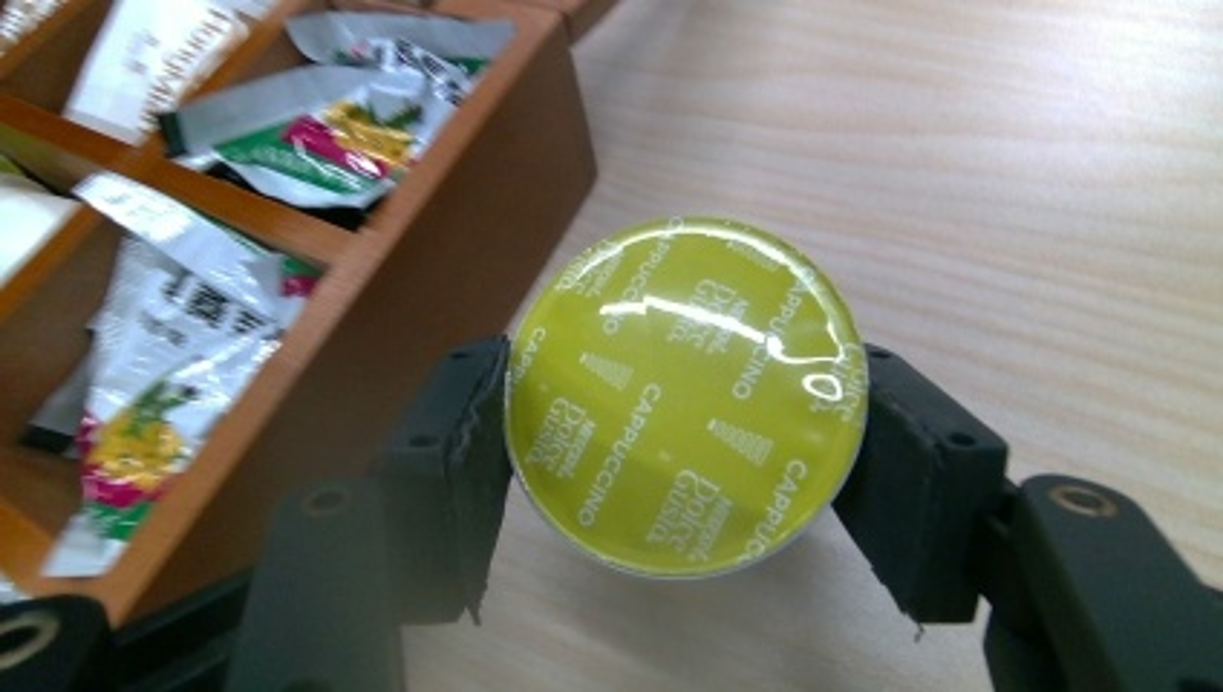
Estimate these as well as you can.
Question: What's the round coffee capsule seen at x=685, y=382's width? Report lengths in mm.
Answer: 46mm

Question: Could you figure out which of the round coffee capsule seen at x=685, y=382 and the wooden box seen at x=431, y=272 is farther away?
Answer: the wooden box

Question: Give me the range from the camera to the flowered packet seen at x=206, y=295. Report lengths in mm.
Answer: 120mm

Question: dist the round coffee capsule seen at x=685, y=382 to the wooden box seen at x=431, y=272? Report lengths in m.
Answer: 0.065m

